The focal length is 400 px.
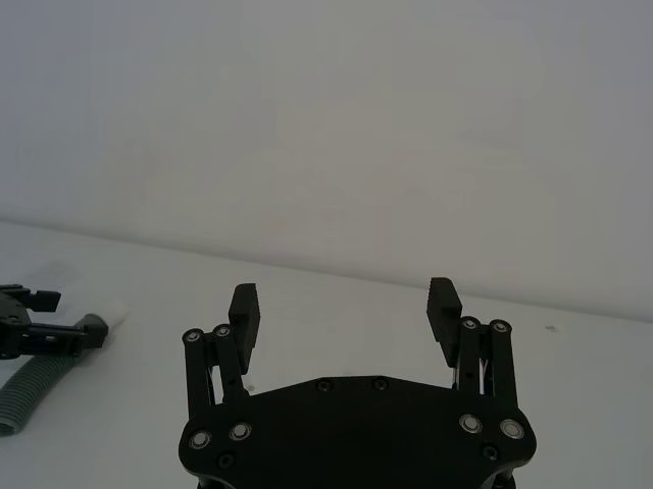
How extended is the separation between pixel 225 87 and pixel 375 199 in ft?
0.583

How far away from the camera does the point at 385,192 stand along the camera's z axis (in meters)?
0.392

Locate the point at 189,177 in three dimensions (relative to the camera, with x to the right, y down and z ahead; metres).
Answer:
(-0.151, -0.073, 0.435)

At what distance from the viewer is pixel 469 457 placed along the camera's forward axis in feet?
0.312

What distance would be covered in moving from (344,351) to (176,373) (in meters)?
0.147

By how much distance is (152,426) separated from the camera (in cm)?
29.7

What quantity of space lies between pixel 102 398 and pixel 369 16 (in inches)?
14.55

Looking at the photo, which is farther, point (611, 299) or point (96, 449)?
point (611, 299)

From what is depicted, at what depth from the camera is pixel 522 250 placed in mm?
392

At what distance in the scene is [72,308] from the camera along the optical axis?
0.394 metres

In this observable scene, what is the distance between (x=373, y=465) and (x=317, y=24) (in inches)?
13.06

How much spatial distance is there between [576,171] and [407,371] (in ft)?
0.740

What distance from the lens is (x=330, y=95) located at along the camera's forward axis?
354mm

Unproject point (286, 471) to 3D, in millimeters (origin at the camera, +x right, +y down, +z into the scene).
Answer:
(-10, 54, 94)

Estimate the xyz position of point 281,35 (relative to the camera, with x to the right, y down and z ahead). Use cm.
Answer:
(-4.0, -17.9, 34.1)

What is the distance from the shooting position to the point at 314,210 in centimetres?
42.3

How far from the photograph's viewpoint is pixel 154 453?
28.0cm

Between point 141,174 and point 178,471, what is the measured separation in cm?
31.1

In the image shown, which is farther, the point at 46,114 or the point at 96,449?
the point at 46,114

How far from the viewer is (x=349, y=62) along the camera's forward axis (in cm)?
33.6
